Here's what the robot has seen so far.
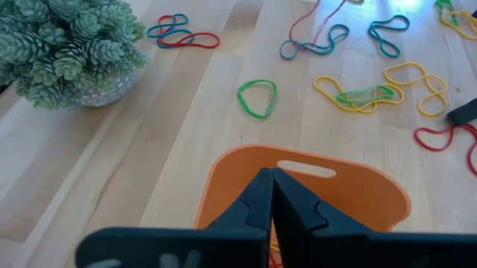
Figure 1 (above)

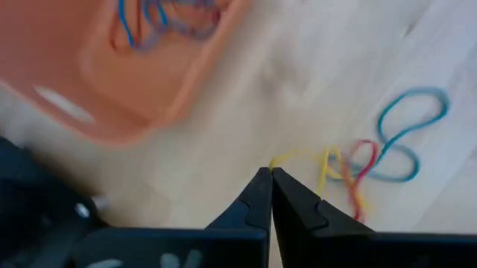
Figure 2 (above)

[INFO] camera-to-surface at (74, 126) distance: 15.8 centimetres
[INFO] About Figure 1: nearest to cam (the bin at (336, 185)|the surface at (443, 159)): The bin at (336, 185)
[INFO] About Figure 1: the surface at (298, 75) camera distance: 33.9 centimetres
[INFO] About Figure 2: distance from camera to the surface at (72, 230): 21.5 centimetres
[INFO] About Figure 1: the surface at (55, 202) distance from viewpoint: 23.8 centimetres
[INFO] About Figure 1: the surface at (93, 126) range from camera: 28.5 centimetres
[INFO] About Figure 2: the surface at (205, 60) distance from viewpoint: 22.1 centimetres
